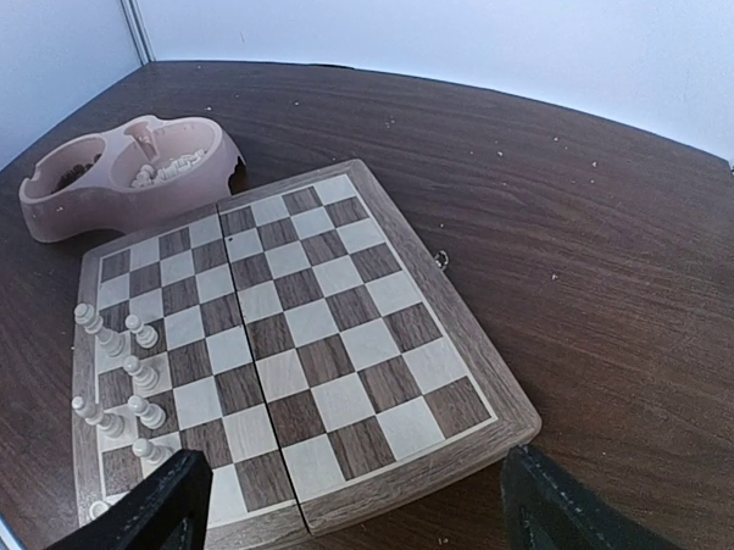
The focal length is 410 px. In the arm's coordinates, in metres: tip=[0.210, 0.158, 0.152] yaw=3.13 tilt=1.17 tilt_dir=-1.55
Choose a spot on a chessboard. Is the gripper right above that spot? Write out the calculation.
Chessboard: pixel (339, 388)
Going straight down, the gripper lands at: (379, 529)
Gap right in the image ≈ -0.019 m
Gap up in the image ≈ 0.083 m
Image right, in the arm's axes = (cos(yaw), sin(yaw)) = (cos(3.13), sin(3.13)) = (-1.000, 0.012)
Image up, in the arm's axes = (-sin(yaw), cos(yaw)) = (-0.012, -1.000)
Move = gap right × image right + gap up × image up = -0.019 × (-1.000, 0.012) + 0.083 × (-0.012, -1.000) = (0.018, -0.083) m
Target = tip + move = (0.210, 0.158) + (0.018, -0.083) = (0.228, 0.075) m
Length of the move = √(0.018² + (-0.083)²) = 0.085 m
Lined up (within 0.02 m)? 0.085 ≥ 0.02, so no
